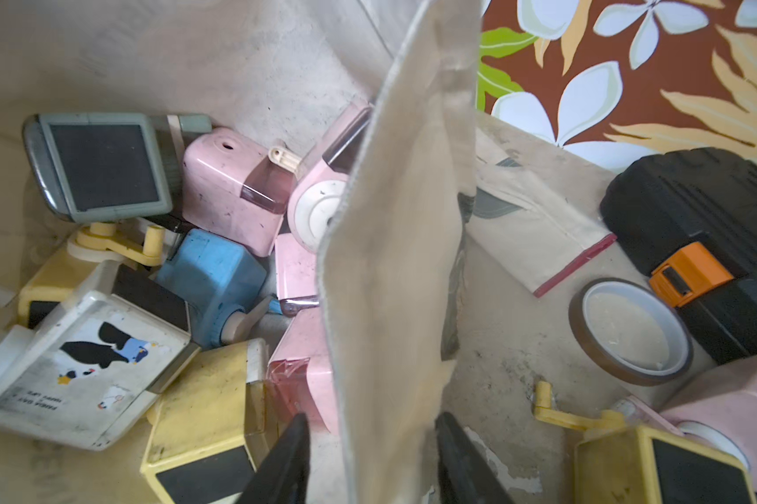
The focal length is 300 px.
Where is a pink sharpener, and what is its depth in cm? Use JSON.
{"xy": [237, 189], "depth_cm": 19.8}
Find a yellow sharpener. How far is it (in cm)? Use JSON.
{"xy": [650, 477], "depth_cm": 14.2}
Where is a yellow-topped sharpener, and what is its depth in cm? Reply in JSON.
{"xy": [214, 415], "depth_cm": 16.1}
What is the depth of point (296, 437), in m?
0.082
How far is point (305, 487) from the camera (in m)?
0.089
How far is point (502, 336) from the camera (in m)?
0.267
